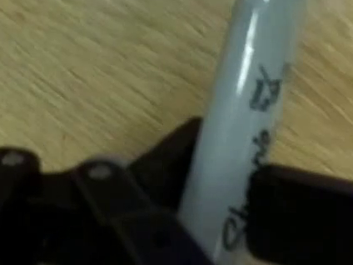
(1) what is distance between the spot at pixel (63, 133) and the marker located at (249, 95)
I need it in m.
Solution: 0.12 metres
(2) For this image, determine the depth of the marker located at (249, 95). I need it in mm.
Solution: 142 millimetres
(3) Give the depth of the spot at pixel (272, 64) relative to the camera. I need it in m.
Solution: 0.14 metres
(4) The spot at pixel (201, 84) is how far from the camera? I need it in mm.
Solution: 251 millimetres
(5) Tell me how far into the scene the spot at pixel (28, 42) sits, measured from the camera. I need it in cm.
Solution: 24 centimetres
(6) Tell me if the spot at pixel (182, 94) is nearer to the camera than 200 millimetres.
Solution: nope
